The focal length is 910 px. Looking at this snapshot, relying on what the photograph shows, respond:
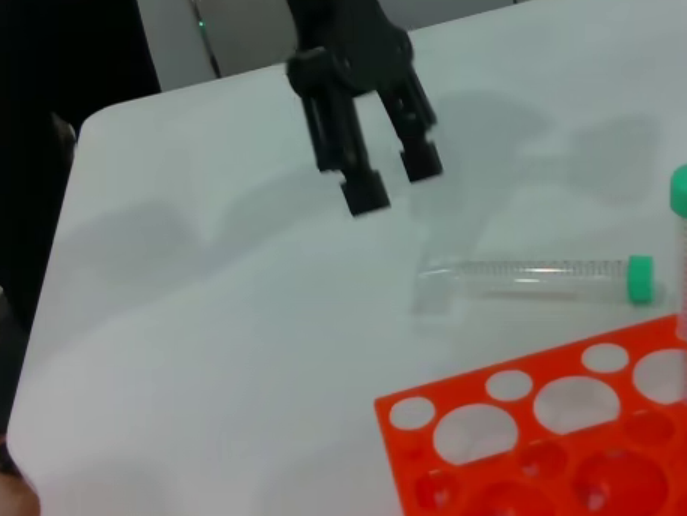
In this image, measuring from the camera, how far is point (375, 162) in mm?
611

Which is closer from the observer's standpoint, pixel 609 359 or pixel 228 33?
pixel 609 359

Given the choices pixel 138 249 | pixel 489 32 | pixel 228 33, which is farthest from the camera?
pixel 228 33

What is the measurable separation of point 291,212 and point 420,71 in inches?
7.96

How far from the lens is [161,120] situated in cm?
72.6

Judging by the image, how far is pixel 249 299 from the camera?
1.686 ft

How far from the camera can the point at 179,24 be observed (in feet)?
6.481

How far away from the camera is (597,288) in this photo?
0.462m

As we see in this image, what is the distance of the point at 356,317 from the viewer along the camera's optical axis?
0.482 meters

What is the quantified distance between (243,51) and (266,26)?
8.3 cm

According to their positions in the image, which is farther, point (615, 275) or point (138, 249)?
point (138, 249)

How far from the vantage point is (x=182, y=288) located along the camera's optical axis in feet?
1.754

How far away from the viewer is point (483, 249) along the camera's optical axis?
507mm

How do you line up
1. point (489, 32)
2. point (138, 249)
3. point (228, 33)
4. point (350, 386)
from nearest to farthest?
point (350, 386), point (138, 249), point (489, 32), point (228, 33)

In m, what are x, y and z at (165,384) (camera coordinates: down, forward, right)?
(0.064, 0.470, -0.089)

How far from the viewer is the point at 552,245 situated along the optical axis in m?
0.499

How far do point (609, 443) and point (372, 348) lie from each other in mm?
176

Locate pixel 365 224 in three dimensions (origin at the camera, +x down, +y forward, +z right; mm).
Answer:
(-21, 551, 13)

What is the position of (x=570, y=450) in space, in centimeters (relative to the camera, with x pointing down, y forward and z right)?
(6.4, 30.3, 7.6)

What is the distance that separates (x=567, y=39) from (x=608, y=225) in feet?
0.846

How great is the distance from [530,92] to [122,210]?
29.8 centimetres

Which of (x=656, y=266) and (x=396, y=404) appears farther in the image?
(x=656, y=266)

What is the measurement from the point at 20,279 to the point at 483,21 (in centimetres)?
105.3
